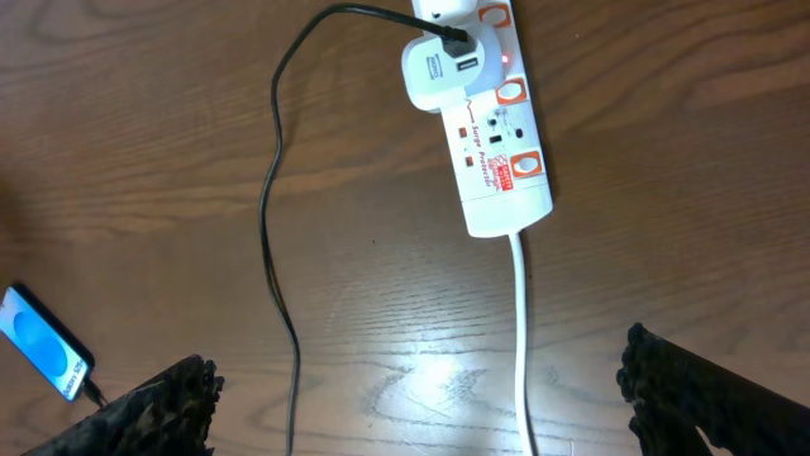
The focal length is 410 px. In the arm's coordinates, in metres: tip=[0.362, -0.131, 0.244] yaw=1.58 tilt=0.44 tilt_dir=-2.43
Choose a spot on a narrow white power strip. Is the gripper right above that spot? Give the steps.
Narrow white power strip: pixel (487, 139)
Spot straight below the gripper: (491, 240)
Error right in the picture ≈ -0.002 m
Error up in the picture ≈ 0.078 m
Picture right, in the arm's axes = (cos(yaw), sin(yaw)) = (cos(1.58), sin(1.58)) = (-0.009, 1.000)
Picture up, in the arm's axes = (-sin(yaw), cos(yaw)) = (-1.000, -0.009)
Move = error right × picture right + error up × picture up = -0.002 × (-0.009, 1.000) + 0.078 × (-1.000, -0.009) = (-0.078, -0.003) m
New position = tip + move = (0.362, -0.131) + (-0.078, -0.003) = (0.284, -0.134) m
Length of the move = √((-0.078)² + (-0.003)²) = 0.078 m
Lined up (within 0.02 m)? 0.078 ≥ 0.02, so no
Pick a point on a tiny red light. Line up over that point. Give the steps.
Tiny red light: pixel (505, 57)
Spot straight below the gripper: (491, 240)
Error right in the picture ≈ 0.009 m
Error up in the picture ≈ 0.137 m
Picture right, in the arm's axes = (cos(yaw), sin(yaw)) = (cos(1.58), sin(1.58)) = (-0.009, 1.000)
Picture up, in the arm's axes = (-sin(yaw), cos(yaw)) = (-1.000, -0.009)
Move = error right × picture right + error up × picture up = 0.009 × (-0.009, 1.000) + 0.137 × (-1.000, -0.009) = (-0.137, 0.008) m
New position = tip + move = (0.362, -0.131) + (-0.137, 0.008) = (0.225, -0.123) m
Length of the move = √((-0.137)² + 0.008²) = 0.137 m
Lined up before moving (within 0.02 m)? 0.137 ≥ 0.02, so no
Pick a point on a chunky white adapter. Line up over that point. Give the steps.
Chunky white adapter: pixel (441, 70)
Spot straight below the gripper: (491, 240)
Error right in the picture ≈ -0.031 m
Error up in the picture ≈ 0.121 m
Picture right, in the arm's axes = (cos(yaw), sin(yaw)) = (cos(1.58), sin(1.58)) = (-0.009, 1.000)
Picture up, in the arm's axes = (-sin(yaw), cos(yaw)) = (-1.000, -0.009)
Move = error right × picture right + error up × picture up = -0.031 × (-0.009, 1.000) + 0.121 × (-1.000, -0.009) = (-0.121, -0.032) m
New position = tip + move = (0.362, -0.131) + (-0.121, -0.032) = (0.241, -0.163) m
Length of the move = √((-0.121)² + (-0.032)²) = 0.125 m
Lined up before moving (within 0.02 m)? 0.125 ≥ 0.02, so no
